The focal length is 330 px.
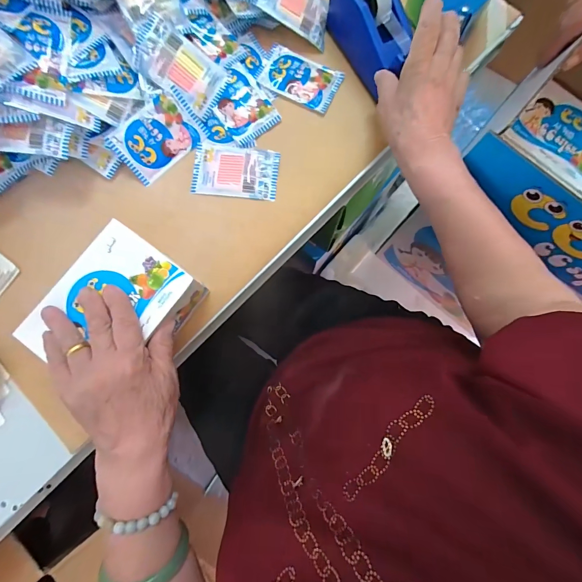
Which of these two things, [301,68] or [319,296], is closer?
[301,68]

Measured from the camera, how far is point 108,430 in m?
0.273

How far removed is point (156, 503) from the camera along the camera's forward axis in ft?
0.934

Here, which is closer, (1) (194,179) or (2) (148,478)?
(2) (148,478)

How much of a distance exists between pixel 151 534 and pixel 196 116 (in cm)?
44.5

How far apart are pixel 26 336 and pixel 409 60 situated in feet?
1.488

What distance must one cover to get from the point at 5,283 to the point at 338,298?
44.7 cm

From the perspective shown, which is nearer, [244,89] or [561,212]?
[561,212]

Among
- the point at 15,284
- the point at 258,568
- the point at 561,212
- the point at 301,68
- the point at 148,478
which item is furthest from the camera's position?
the point at 301,68

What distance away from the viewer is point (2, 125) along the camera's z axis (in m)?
0.344

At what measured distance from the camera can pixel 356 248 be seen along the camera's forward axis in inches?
30.07

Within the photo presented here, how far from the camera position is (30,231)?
1.288 feet

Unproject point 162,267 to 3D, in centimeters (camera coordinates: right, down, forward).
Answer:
(-12.4, -2.2, 31.3)

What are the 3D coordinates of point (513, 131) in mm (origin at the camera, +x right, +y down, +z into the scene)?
(291, -210, 426)

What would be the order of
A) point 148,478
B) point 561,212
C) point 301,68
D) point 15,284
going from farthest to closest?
point 301,68 > point 15,284 > point 561,212 > point 148,478

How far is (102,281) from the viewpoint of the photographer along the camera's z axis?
31.5cm

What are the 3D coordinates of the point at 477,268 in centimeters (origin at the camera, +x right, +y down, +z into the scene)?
(19.2, -2.3, 33.4)

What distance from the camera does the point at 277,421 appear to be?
371 millimetres

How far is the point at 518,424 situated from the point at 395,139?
28.4 cm

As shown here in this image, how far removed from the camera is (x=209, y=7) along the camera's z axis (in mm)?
410

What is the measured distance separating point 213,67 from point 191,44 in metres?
0.034

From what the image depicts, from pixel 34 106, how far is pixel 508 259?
1.667 ft

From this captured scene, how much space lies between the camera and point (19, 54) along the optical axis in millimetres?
326
